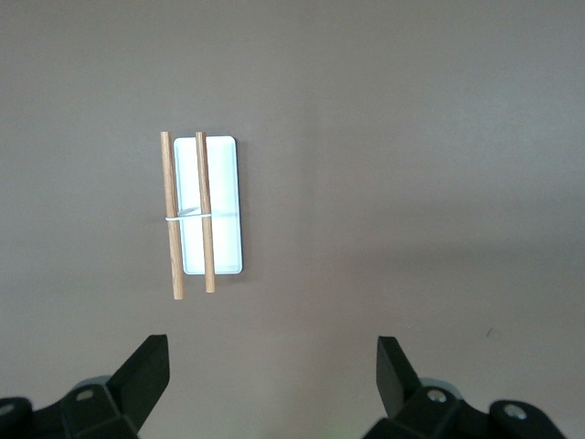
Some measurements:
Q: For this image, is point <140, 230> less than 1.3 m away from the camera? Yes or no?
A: yes
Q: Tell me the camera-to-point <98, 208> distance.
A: 0.637 m
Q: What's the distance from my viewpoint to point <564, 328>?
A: 0.633 m
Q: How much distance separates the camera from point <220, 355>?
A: 0.667 m
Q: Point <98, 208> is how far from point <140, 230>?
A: 0.086 m
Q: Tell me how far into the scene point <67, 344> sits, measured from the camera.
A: 0.676 m
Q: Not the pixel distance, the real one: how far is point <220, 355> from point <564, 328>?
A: 0.630 m
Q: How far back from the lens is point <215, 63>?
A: 0.594 m
